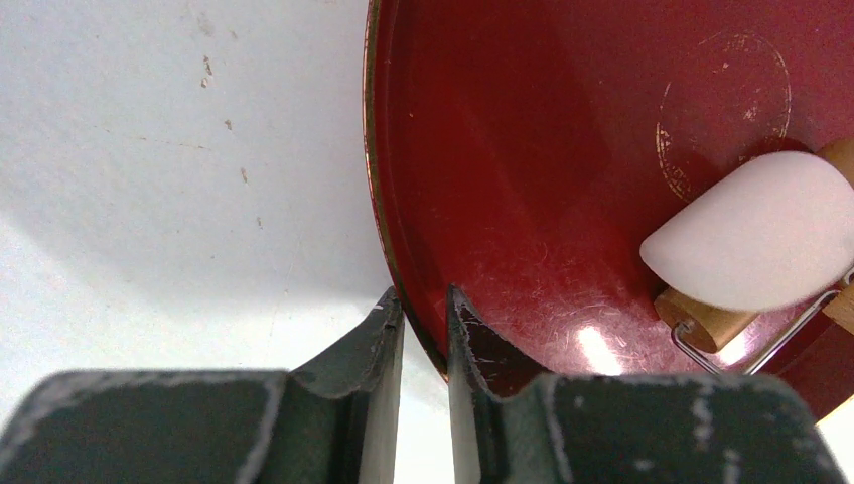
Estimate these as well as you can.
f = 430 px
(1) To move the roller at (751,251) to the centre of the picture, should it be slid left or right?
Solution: Left
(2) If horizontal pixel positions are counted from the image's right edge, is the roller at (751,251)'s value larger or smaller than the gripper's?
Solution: Smaller
